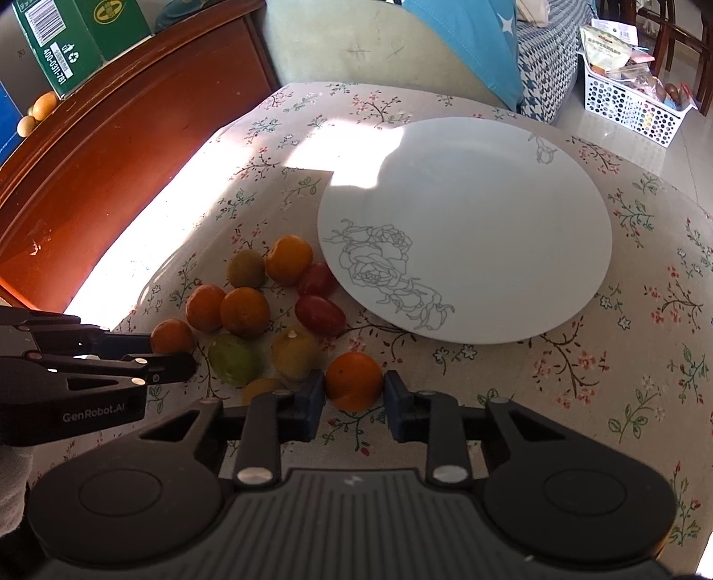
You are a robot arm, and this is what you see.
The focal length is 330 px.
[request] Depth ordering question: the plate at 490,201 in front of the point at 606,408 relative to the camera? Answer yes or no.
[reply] no
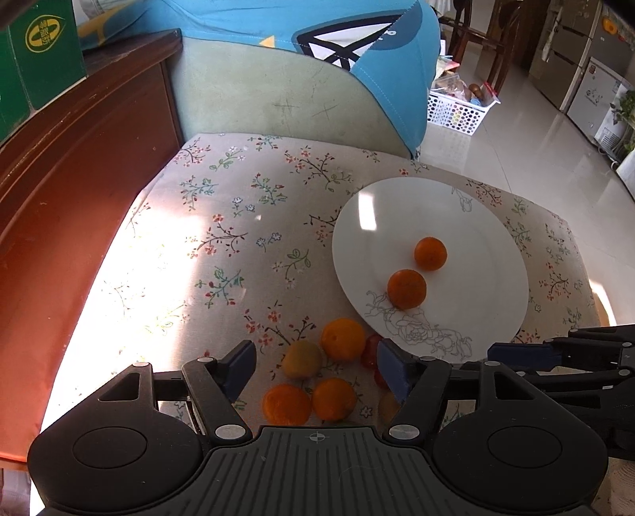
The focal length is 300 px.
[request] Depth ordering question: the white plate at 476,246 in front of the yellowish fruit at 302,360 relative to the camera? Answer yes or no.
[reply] no
